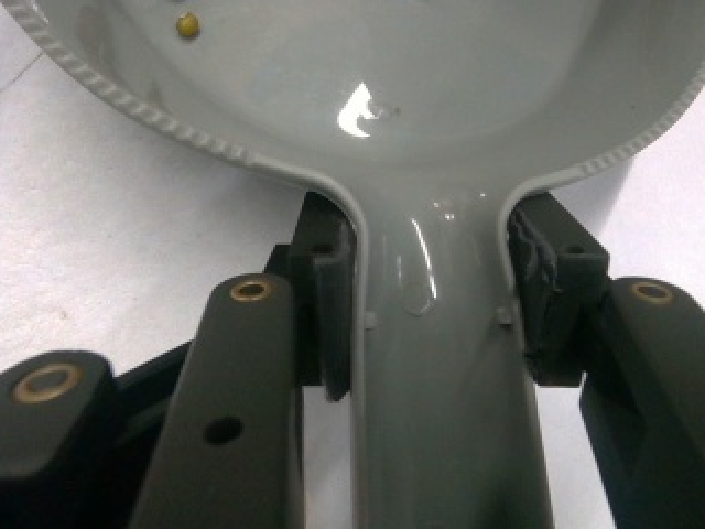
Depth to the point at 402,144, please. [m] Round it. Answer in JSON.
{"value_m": 0.12}
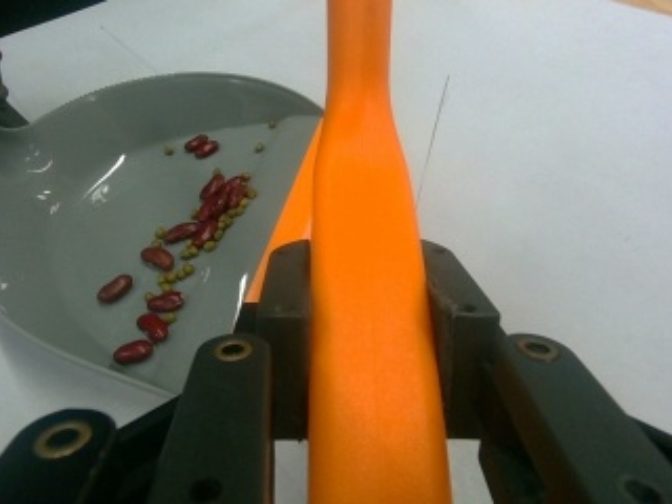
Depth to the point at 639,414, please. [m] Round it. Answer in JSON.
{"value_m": 0.17}
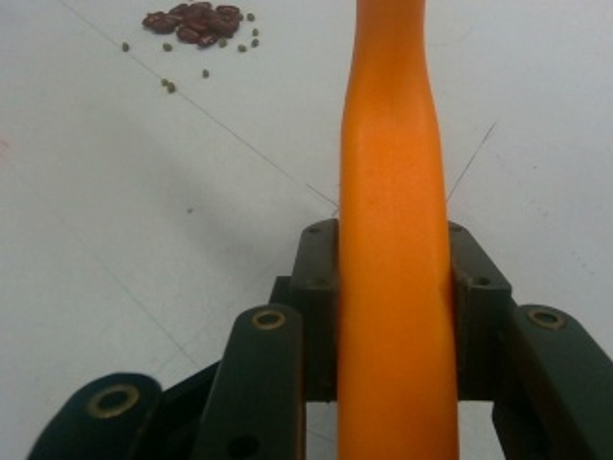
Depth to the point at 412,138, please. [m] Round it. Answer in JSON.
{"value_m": 0.09}
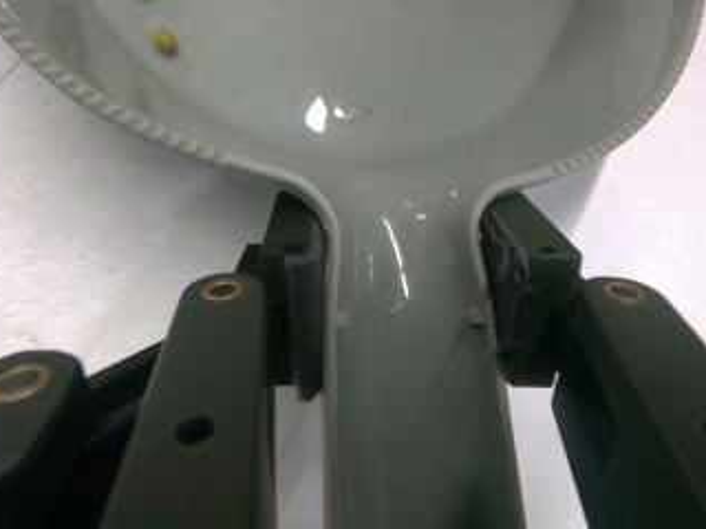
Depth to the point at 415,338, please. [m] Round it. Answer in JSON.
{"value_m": 0.08}
